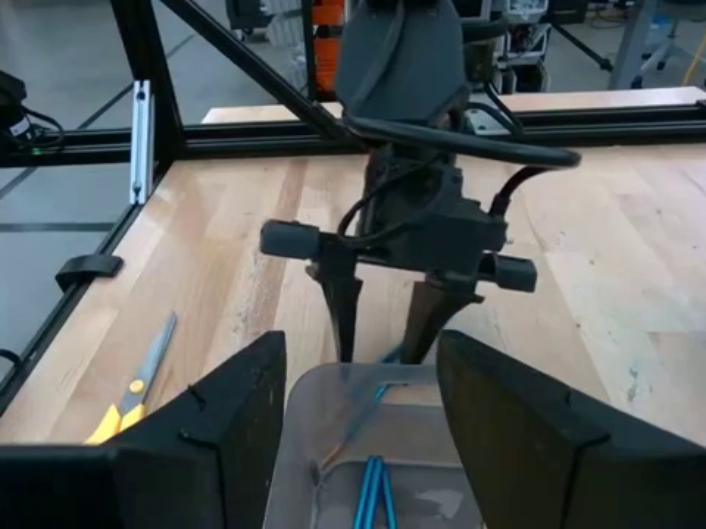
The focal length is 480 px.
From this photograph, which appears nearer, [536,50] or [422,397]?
[422,397]

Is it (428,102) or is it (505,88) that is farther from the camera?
(505,88)

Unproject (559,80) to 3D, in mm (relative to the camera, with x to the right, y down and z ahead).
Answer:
(1297, -1166, 3102)

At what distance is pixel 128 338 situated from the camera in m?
0.372

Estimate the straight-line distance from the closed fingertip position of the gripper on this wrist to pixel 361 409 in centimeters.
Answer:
16.4

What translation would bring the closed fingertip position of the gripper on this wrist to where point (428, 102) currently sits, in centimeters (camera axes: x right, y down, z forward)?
(3.5, -9.9, 12.8)

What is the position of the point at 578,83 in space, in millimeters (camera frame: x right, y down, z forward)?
(1386, -1121, 3040)

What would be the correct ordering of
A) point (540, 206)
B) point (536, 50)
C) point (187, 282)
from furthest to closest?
point (536, 50)
point (540, 206)
point (187, 282)

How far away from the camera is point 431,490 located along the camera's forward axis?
0.275 metres

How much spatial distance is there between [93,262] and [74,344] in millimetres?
104

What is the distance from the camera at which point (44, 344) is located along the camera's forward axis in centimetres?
36.9

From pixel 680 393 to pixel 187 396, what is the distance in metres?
0.354

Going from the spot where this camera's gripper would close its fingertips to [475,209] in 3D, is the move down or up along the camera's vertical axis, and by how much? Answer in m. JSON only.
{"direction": "up", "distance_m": 0.050}

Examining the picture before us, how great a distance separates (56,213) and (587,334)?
235.6 cm

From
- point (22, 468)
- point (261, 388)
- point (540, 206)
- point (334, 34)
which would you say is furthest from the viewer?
point (334, 34)

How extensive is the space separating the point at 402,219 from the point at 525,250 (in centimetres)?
21.9

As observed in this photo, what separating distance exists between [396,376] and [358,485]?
0.079 m

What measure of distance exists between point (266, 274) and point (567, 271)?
26.4 cm

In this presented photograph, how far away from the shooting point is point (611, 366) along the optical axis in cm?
34.2

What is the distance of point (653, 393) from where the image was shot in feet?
1.069

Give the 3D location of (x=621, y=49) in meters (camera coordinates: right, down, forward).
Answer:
(1.273, -1.027, 2.361)

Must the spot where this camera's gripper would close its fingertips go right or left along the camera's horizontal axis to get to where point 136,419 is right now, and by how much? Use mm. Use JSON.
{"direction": "left", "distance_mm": 147}

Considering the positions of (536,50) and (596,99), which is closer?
(596,99)

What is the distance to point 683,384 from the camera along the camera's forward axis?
33.1cm

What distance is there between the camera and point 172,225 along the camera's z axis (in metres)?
0.503

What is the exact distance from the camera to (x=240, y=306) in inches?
15.76

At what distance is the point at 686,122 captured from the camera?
611 millimetres
